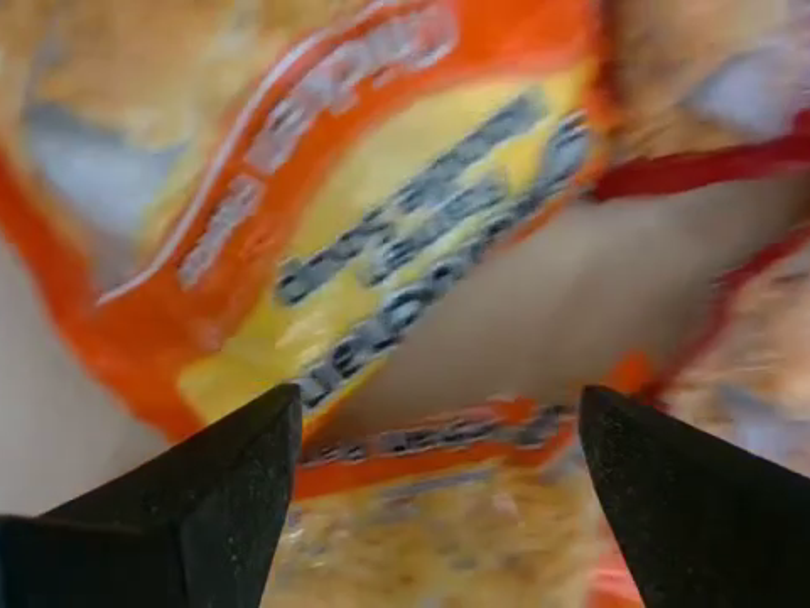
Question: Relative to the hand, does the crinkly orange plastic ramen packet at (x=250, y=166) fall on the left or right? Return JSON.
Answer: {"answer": "left"}

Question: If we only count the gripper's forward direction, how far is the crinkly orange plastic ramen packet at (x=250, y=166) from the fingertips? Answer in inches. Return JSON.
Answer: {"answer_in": 0.3}

